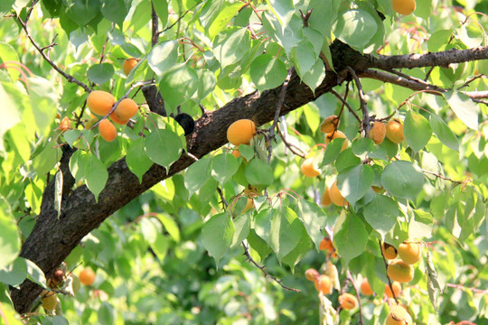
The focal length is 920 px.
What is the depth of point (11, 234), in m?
0.986
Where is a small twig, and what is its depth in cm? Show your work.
Pixel: (388, 277)
Endpoints: (378, 239), (397, 303)
Size in pixels = sqrt((397 - 378)^2 + (303 - 239)^2) = 67 px
Physical size ≈ 10.6 cm
Depth = focal length * physical size / size in pixels = 920 * 10.6 / 67 = 145.6 cm
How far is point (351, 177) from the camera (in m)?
1.256
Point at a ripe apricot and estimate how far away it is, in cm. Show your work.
Pixel: (241, 132)
Endpoints: (227, 139), (254, 124)
Size in pixels = sqrt((254 - 227)^2 + (139 - 124)^2) = 31 px
Physical size ≈ 4.5 cm
Depth = focal length * physical size / size in pixels = 920 * 4.5 / 31 = 133.5 cm
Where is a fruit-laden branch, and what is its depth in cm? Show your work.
Pixel: (126, 185)
Endpoints: (22, 254), (470, 59)
Size in pixels = sqrt((470 - 22)^2 + (254 - 59)^2) = 489 px
Physical size ≈ 84.2 cm
Depth = focal length * physical size / size in pixels = 920 * 84.2 / 489 = 158.4 cm
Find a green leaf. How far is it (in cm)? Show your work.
Pixel: (218, 235)
Endpoints: (215, 263), (221, 213)
Size in pixels = sqrt((221 - 215)^2 + (263 - 213)^2) = 50 px
Physical size ≈ 6.8 cm
Depth = focal length * physical size / size in pixels = 920 * 6.8 / 50 = 125.1 cm
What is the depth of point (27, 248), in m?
1.643
